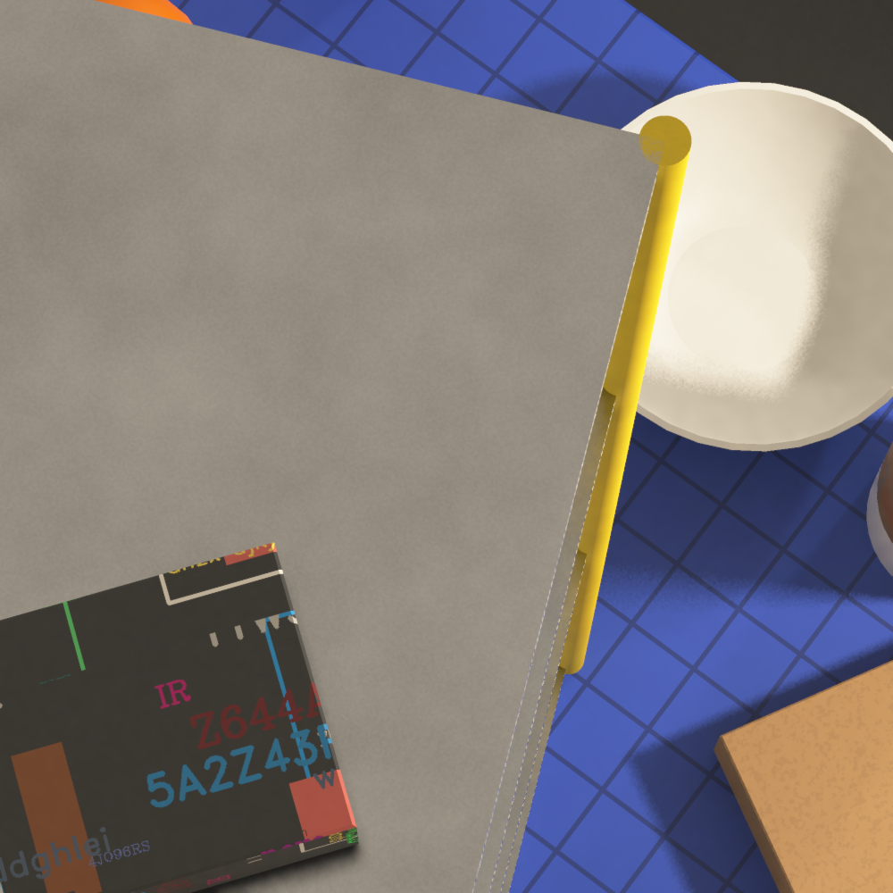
- d(the bowl @ (773,271), the surface at (337,826)): 0.81 metres
- farther from lens, the surface at (253,427) or the surface at (851,122): the surface at (851,122)
- the surface at (337,826) vs the surface at (855,511) nearer camera: the surface at (337,826)
- the surface at (535,783) z distance from camera: 1.60 metres
